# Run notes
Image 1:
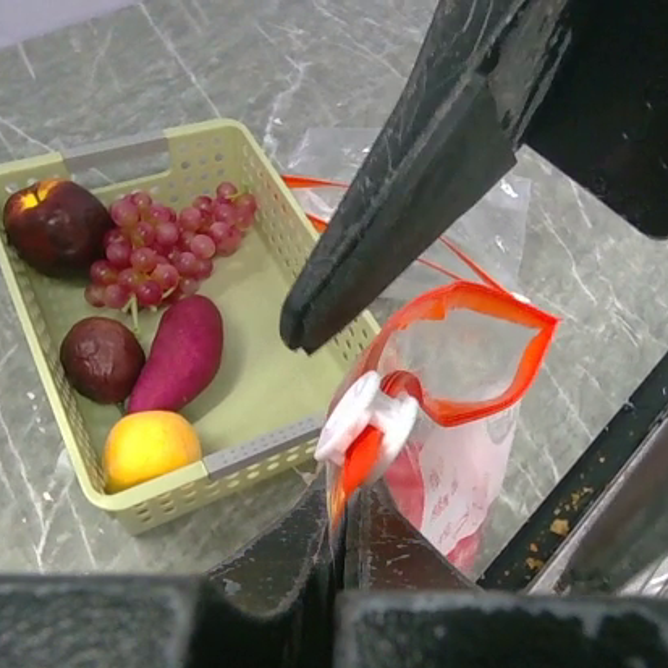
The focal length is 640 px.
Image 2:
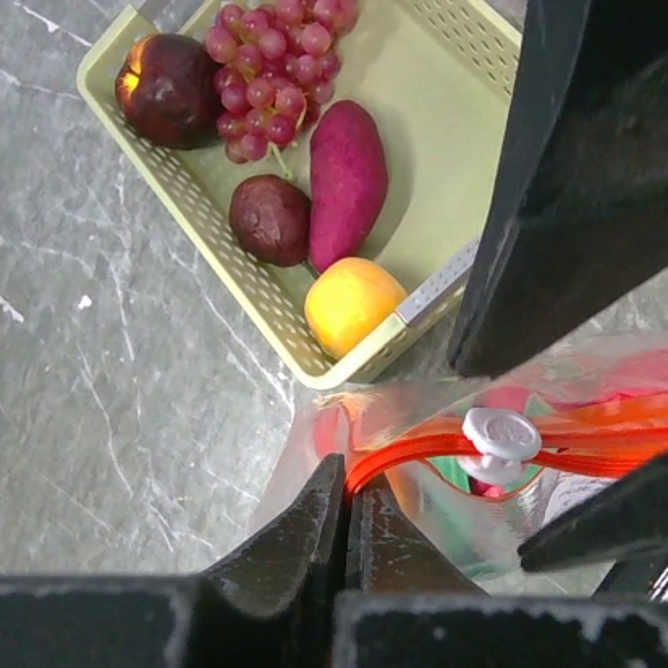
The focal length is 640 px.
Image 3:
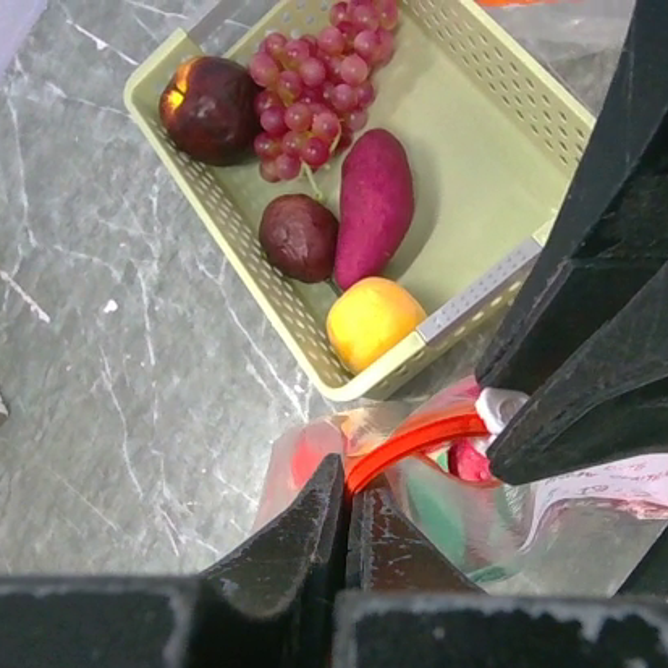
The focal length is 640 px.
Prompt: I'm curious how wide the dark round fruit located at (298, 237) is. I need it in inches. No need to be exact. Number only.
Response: 2

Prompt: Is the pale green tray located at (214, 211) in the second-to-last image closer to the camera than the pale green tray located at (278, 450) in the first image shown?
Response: no

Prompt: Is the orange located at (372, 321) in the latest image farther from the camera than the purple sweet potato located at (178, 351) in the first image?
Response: no

